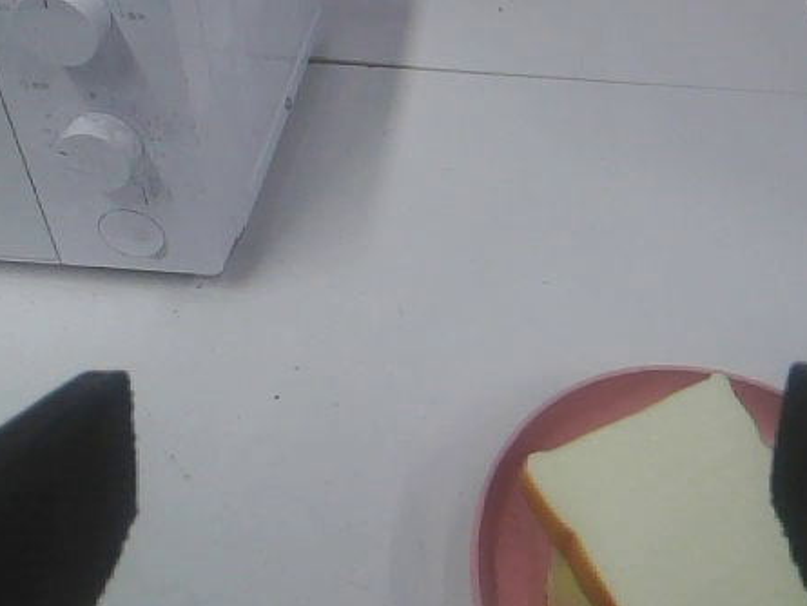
<question>Compute the distance along the gripper's forward axis from the finger tips to the pink plate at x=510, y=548.</question>
<answer>22.0 centimeters</answer>
<question>Fingertips to the round button at x=131, y=231: how far?</question>
<answer>41.2 centimeters</answer>
<question>Exercise: find the lateral displacement from the fingertips to the pink plate.</question>
<answer>Right by 2.9 centimeters</answer>
<question>In the end effector frame, what up/down move lines me up with the pink plate?</question>
<answer>Down by 21.9 centimeters</answer>
